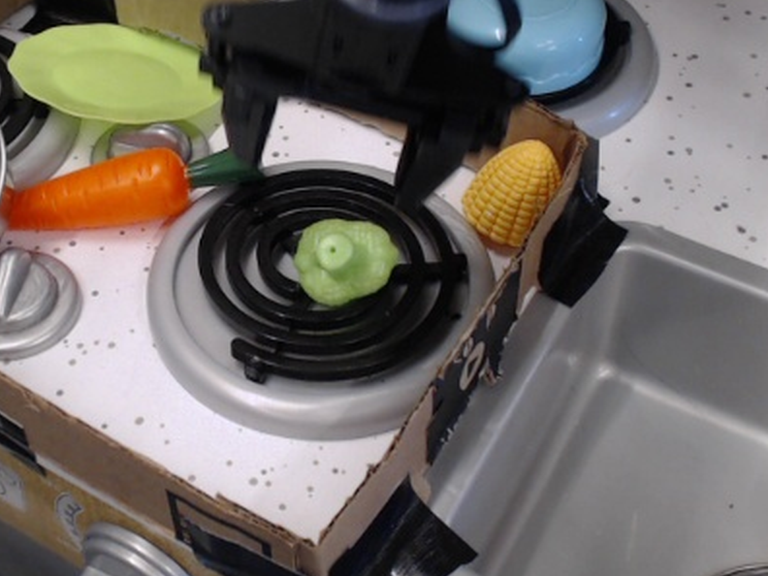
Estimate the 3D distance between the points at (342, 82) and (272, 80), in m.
0.029
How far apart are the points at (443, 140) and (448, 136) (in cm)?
0.2
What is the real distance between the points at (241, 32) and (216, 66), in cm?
2.2
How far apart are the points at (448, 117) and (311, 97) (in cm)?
4.5
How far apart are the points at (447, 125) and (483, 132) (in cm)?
1.3
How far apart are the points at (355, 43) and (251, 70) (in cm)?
4.4
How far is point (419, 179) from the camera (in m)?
0.389
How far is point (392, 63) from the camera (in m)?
0.344
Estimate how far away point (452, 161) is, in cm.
37.5
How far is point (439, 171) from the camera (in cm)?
38.2
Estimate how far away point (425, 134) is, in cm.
37.1
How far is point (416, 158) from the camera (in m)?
0.378
